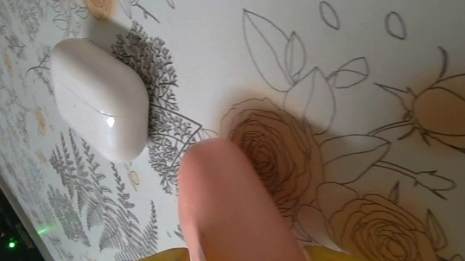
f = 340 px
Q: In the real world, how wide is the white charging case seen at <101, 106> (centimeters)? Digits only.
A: 6
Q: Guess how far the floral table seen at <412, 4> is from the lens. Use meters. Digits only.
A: 0.07
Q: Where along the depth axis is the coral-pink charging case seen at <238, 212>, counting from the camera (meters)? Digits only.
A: 0.09
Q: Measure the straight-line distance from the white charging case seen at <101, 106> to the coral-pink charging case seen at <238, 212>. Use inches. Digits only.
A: 3
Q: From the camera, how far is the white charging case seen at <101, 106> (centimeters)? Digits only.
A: 13
